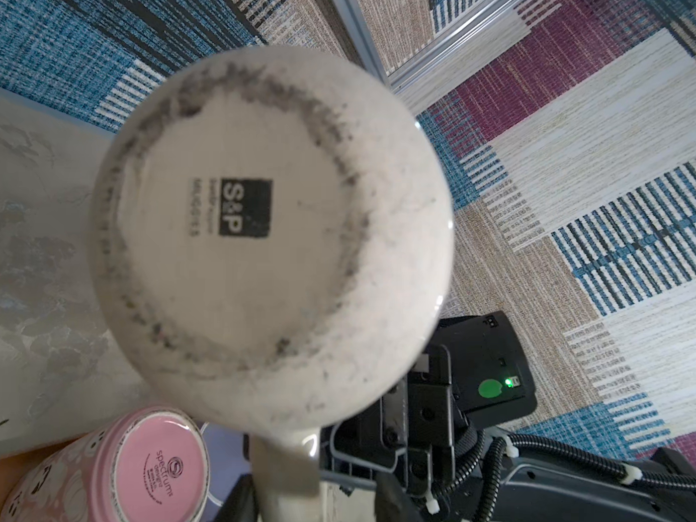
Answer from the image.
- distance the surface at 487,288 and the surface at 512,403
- 48.8 centimeters
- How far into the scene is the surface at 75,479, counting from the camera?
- 18.5 centimeters
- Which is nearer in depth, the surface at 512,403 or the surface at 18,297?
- The surface at 512,403
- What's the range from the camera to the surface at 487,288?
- 69.8 centimeters
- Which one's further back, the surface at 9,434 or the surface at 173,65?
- The surface at 173,65
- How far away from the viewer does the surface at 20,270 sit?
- 29.1 centimeters
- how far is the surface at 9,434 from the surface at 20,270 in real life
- 13.8 centimeters
